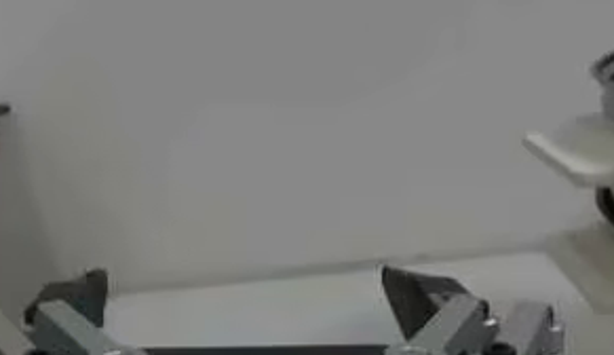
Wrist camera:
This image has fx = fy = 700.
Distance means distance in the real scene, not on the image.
### Give an estimate of the distance between the point at (x=380, y=134) and the point at (x=524, y=206). Answer in a sentence.
A straight line from the point at (x=380, y=134) to the point at (x=524, y=206) would be 6.2 in long.

### What's the camera's distance to the point at (x=186, y=339)? Answer in a sentence.
The point at (x=186, y=339) sits 24.4 in from the camera.

### distance camera the point at (x=501, y=100)
Answer in a sentence.
The distance from the camera to the point at (x=501, y=100) is 27.1 in.

### Estimate the true distance between the point at (x=501, y=100) and the point at (x=387, y=322). Answer in a sentence.
The 3D distance between the point at (x=501, y=100) and the point at (x=387, y=322) comes to 9.4 in.

### Where along the depth axis is the point at (x=524, y=206), counting from the camera? Answer in a sentence.
The point at (x=524, y=206) is at a depth of 28.2 in.

